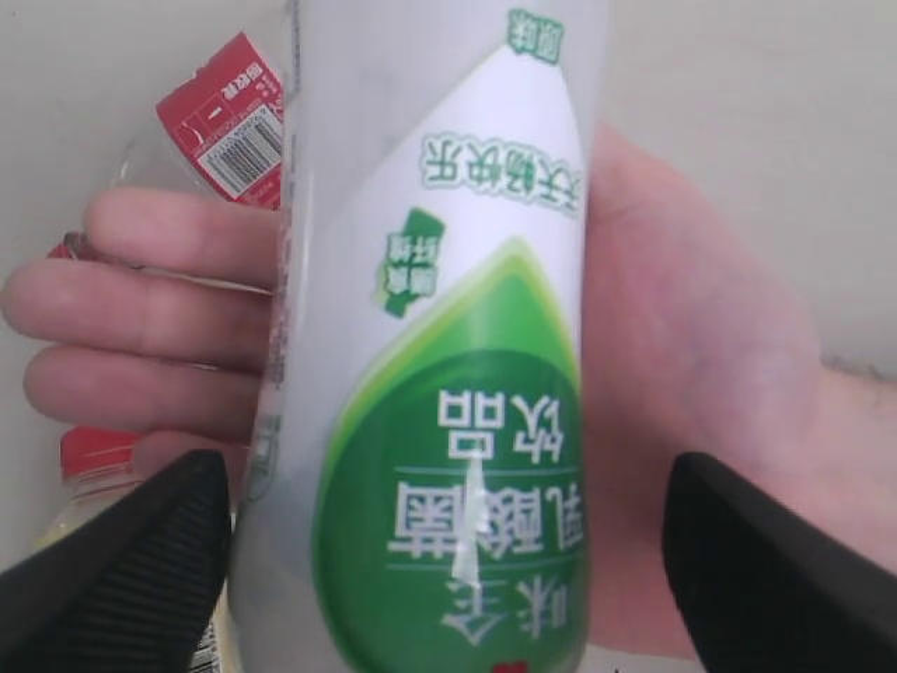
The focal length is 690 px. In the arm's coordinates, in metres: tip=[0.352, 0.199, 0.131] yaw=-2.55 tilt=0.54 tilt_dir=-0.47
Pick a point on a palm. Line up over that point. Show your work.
Palm: at (701, 323)
Spot straight below the gripper: (455, 503)
Error right in the picture ~ 0.043 m
Error up in the picture ~ 0.033 m
Picture right, in the arm's axes = (cos(yaw), sin(yaw)) = (cos(-2.55), sin(-2.55)) = (-0.830, -0.558)
Picture up, in the arm's axes = (-sin(yaw), cos(yaw)) = (0.558, -0.830)
Move = error right * picture right + error up * picture up = 0.043 * (-0.830, -0.558) + 0.033 * (0.558, -0.830) = (-0.017, -0.051) m
New position = tip + move = (0.352, 0.199) + (-0.017, -0.051) = (0.335, 0.148) m
Length of the move = sqrt((-0.017)**2 + (-0.051)**2) = 0.054 m
Lined up before moving (within 0.02 m)? 0.054 >= 0.02, so no
